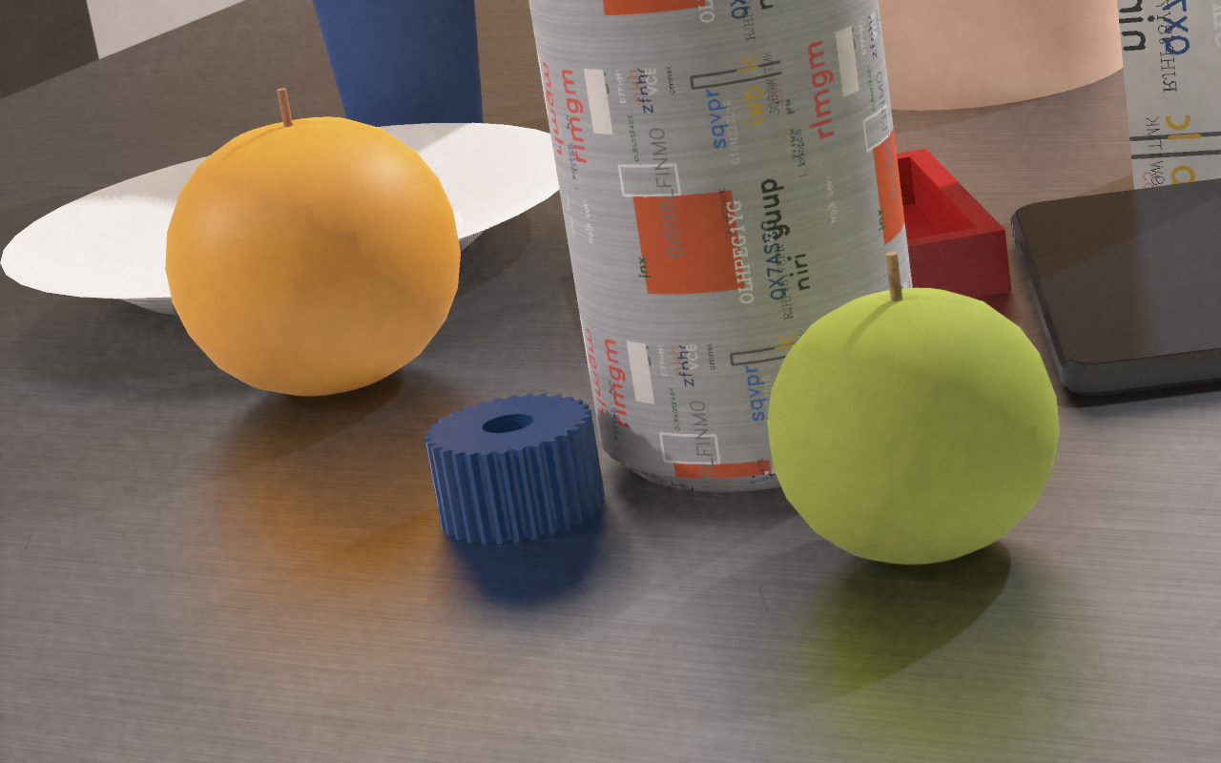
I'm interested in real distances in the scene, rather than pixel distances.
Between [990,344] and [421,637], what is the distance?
0.136 metres

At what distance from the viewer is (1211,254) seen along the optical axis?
0.713 metres

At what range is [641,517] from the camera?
2.033ft

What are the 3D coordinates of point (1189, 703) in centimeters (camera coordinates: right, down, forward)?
(10.6, 5.9, 49.3)

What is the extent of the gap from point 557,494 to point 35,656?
123 mm

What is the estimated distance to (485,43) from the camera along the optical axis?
3.836ft

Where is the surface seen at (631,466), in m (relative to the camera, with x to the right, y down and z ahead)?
(0.005, 0.020, 0.634)

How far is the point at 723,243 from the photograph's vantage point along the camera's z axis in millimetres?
599

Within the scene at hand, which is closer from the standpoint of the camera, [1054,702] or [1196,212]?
[1054,702]

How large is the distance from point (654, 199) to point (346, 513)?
116 mm

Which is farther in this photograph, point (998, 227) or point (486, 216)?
point (486, 216)

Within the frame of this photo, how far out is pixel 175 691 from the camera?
566 mm

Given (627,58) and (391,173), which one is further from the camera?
(391,173)

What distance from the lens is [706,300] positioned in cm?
60.4

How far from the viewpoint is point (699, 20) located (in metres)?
0.583

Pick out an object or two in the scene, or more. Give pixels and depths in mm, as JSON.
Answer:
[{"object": "gear", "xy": [515, 468], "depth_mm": 613}]

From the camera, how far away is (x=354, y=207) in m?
0.702

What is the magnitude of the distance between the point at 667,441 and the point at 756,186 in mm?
66
